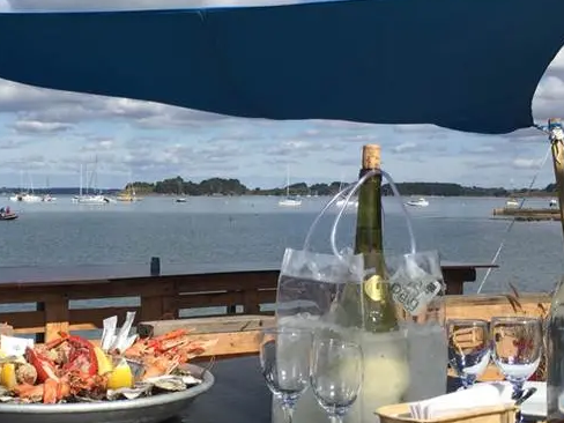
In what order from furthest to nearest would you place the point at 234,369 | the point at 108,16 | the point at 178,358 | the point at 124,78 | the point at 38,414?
the point at 124,78
the point at 108,16
the point at 234,369
the point at 178,358
the point at 38,414

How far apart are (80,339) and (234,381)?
56 centimetres

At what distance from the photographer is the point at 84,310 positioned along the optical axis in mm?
6172

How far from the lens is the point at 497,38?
11.5 ft

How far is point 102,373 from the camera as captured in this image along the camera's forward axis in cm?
162

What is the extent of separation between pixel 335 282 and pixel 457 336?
254 mm

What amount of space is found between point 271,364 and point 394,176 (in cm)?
47

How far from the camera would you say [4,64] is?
349 centimetres

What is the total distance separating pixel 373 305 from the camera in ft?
5.23

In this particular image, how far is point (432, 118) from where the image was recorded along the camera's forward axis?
13.9ft

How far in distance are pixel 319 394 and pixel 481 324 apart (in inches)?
15.5

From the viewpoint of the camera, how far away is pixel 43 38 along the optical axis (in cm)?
323

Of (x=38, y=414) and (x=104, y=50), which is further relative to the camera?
(x=104, y=50)

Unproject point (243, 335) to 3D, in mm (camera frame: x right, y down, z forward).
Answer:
(-175, 556, 4400)

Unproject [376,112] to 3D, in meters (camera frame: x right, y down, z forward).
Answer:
(0.39, -0.41, 4.12)

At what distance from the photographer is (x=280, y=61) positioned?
3522 mm

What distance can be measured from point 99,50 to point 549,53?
1.63 meters

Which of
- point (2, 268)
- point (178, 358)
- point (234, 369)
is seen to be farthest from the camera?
point (2, 268)

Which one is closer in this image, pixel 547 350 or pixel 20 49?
pixel 547 350

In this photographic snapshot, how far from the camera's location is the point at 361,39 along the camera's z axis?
3.39 m

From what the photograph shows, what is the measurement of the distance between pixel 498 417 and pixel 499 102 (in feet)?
9.07

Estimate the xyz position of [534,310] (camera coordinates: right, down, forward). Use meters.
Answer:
(1.18, 0.46, 4.77)
